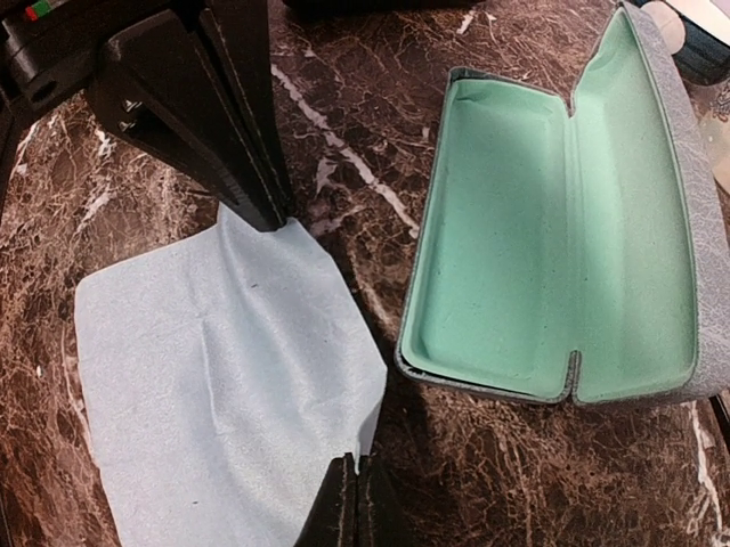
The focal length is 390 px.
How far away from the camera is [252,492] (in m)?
0.122

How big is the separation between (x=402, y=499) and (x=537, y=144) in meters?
0.178

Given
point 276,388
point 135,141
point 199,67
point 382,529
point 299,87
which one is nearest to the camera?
point 382,529

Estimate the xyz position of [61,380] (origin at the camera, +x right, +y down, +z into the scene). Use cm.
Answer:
(-13.4, 4.8, 14.0)

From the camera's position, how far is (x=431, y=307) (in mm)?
149

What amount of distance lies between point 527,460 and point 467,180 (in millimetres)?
123

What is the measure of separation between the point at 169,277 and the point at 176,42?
10.6 centimetres

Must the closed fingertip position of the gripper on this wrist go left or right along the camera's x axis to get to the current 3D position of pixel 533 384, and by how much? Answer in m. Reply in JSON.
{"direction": "right", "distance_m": 0.066}

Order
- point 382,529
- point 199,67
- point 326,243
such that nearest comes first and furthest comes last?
point 382,529
point 199,67
point 326,243

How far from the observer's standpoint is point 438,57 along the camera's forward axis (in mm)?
211

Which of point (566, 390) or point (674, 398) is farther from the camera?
point (566, 390)

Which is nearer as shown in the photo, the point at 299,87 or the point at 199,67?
the point at 199,67

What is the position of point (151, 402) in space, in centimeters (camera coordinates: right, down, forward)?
(-8.1, 5.2, 13.7)

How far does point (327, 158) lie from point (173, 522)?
6.76 inches

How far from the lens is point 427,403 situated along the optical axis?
5.44 inches

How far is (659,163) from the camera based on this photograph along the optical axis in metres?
0.108

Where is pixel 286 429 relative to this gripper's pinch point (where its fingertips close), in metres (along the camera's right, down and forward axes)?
(-0.024, 0.003, 0.037)

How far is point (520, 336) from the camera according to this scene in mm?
144

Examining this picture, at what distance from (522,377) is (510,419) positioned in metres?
0.017

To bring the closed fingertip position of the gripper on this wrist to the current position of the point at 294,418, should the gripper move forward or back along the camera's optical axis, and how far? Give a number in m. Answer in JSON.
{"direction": "forward", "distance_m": 0.038}

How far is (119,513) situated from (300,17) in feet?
0.997

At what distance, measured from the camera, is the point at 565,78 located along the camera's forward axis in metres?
0.207

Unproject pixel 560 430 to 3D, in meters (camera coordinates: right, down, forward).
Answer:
(0.082, 0.062, 0.132)

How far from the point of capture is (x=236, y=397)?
136 millimetres

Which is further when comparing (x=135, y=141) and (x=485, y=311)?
(x=485, y=311)

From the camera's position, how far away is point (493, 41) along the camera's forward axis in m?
0.220

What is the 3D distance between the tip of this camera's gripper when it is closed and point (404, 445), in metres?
0.044
